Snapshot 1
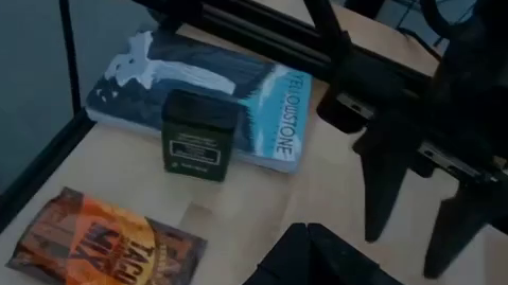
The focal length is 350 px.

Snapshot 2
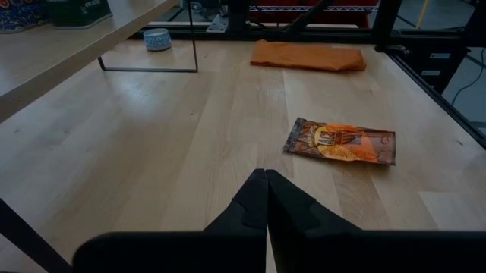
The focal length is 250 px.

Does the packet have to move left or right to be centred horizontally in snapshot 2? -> left
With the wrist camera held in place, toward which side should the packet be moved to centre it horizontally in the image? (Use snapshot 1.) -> right
